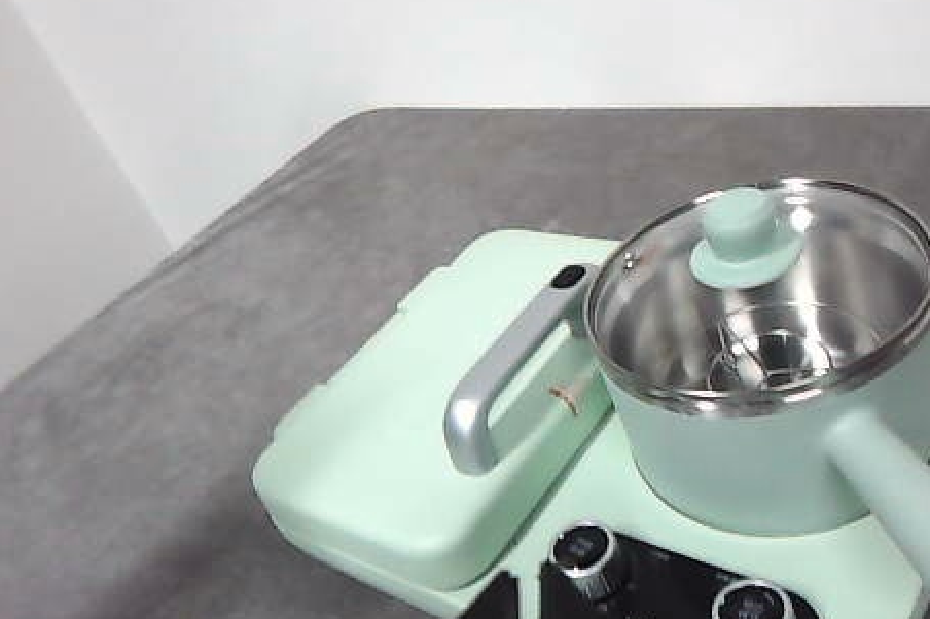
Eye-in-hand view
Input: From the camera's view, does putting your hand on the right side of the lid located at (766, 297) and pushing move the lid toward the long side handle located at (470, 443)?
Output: yes
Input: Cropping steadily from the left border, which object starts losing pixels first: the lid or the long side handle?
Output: the long side handle
